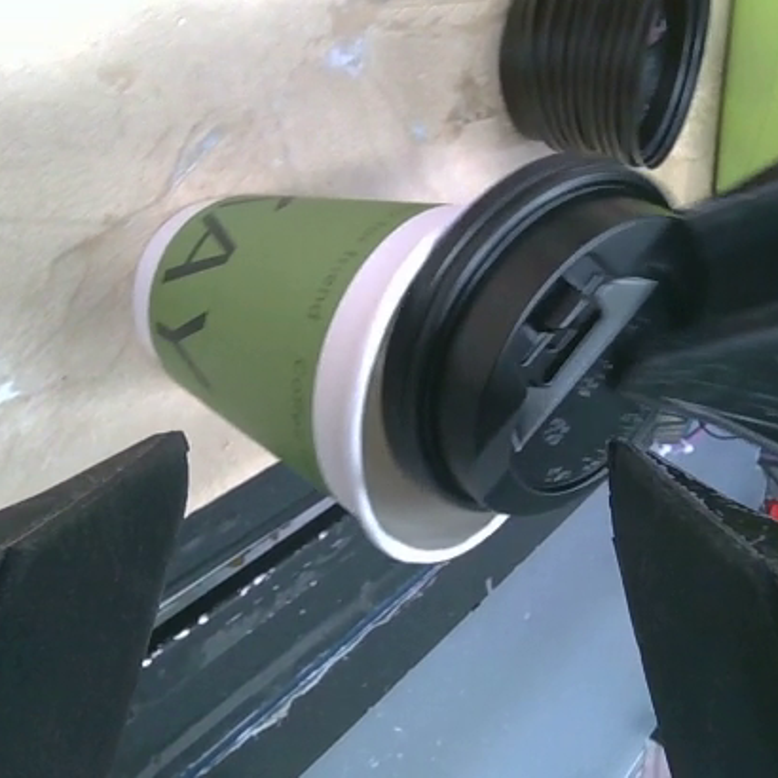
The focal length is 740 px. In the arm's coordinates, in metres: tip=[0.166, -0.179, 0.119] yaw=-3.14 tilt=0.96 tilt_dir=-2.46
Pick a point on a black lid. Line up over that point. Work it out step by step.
Black lid: at (556, 274)
Going straight down, the gripper lands at: (373, 441)
Error right in the image ≈ 0.022 m
Error up in the image ≈ 0.036 m
Image right, in the arm's axes = (cos(yaw), sin(yaw)) = (cos(-3.14), sin(-3.14)) = (-1.000, -0.002)
Image up, in the arm's axes = (-sin(yaw), cos(yaw)) = (0.002, -1.000)
Move = error right × image right + error up × image up = 0.022 × (-1.000, -0.002) + 0.036 × (0.002, -1.000) = (-0.022, -0.036) m
New position = tip + move = (0.166, -0.179) + (-0.022, -0.036) = (0.144, -0.215) m
Distance to move = √((-0.022)² + (-0.036)²) = 0.042 m
Already lined up (within 0.02 m)? 0.042 ≥ 0.02, so no
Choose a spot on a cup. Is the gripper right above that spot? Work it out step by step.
Cup: at (268, 295)
Going straight down, the gripper lands at: (373, 441)
Error right in the image ≈ 0.003 m
Error up in the image ≈ 0.024 m
Image right, in the arm's axes = (cos(yaw), sin(yaw)) = (cos(-3.14), sin(-3.14)) = (-1.000, -0.002)
Image up, in the arm's axes = (-sin(yaw), cos(yaw)) = (0.002, -1.000)
Move = error right × image right + error up × image up = 0.003 × (-1.000, -0.002) + 0.024 × (0.002, -1.000) = (-0.003, -0.024) m
New position = tip + move = (0.166, -0.179) + (-0.003, -0.024) = (0.163, -0.203) m
Distance to move = √((-0.003)² + (-0.024)²) = 0.024 m
Lined up (within 0.02 m)? 0.024 ≥ 0.02, so no
